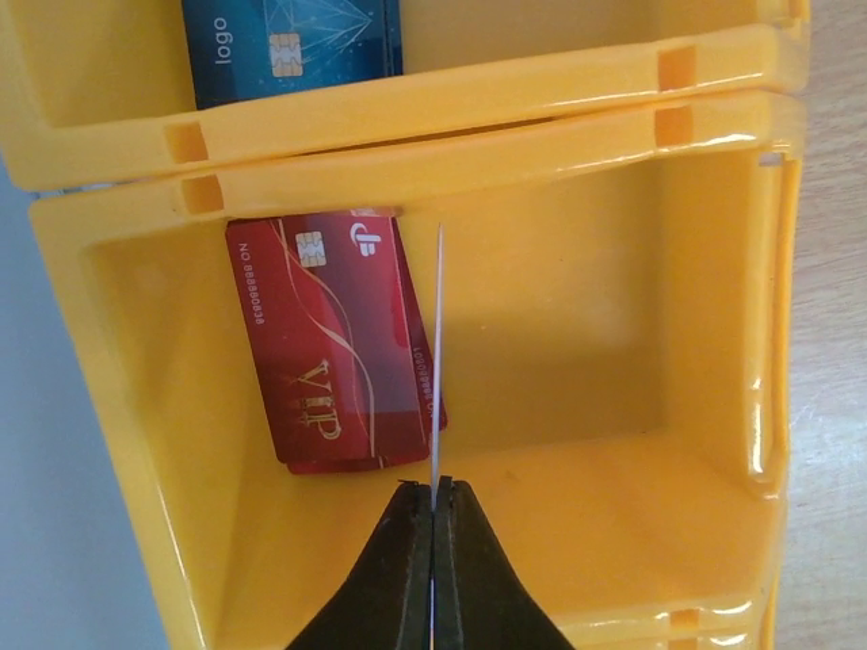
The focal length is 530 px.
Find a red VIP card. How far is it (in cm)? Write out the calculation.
Location: (342, 351)
Endpoints: (253, 357), (420, 320)
Apparent size = √((420 − 253)² + (357 − 320)²) = 171 px
Real size ≈ 5.8 cm
Distance = focal length × real size ÷ apparent size = 530 × 5.8 ÷ 171 = 18.0 cm
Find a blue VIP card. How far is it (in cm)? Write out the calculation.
Location: (263, 48)
Endpoints: (190, 54), (399, 42)
Apparent size = √((399 − 190)² + (54 − 42)²) = 209 px
Real size ≈ 5.9 cm
Distance = focal length × real size ÷ apparent size = 530 × 5.9 ÷ 209 = 15.0 cm
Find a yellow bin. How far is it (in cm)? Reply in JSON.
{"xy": [618, 264], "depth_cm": 18.2}
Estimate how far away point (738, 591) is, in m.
0.126
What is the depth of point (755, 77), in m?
0.094
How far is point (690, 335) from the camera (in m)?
0.174
